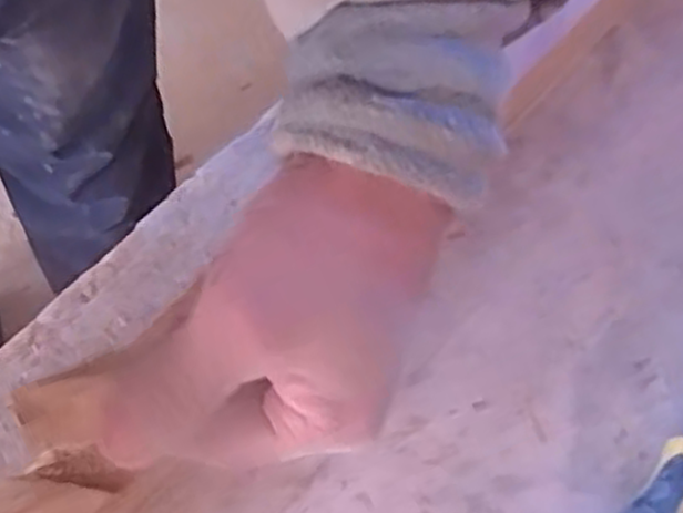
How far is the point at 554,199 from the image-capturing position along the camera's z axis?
0.457m

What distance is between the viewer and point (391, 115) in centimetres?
24.1

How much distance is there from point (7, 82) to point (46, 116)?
0.136 feet

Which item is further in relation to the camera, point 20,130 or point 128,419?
point 20,130

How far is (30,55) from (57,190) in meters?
0.167

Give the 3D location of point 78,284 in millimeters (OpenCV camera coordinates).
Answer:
(-128, 14, 420)

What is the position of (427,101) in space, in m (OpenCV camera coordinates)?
(0.022, -0.040, 0.242)

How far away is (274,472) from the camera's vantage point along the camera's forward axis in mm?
384

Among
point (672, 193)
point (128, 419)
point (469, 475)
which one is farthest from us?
point (672, 193)

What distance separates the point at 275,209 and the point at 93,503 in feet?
0.481

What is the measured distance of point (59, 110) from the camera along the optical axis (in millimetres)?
673

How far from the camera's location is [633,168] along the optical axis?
1.554 ft

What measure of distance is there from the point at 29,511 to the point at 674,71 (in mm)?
399

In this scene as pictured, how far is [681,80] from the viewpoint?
1.649ft

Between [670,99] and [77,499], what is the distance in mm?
368

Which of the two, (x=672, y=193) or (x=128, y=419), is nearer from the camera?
(x=128, y=419)

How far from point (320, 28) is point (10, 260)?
40.59 inches

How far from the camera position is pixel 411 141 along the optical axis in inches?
9.58

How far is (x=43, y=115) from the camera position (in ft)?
2.210

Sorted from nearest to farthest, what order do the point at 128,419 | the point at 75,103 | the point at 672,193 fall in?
the point at 128,419 < the point at 672,193 < the point at 75,103

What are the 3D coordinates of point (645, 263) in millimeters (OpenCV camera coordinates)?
(146, 5, 444)

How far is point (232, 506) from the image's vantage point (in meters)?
0.375

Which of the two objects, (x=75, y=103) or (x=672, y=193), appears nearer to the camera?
(x=672, y=193)
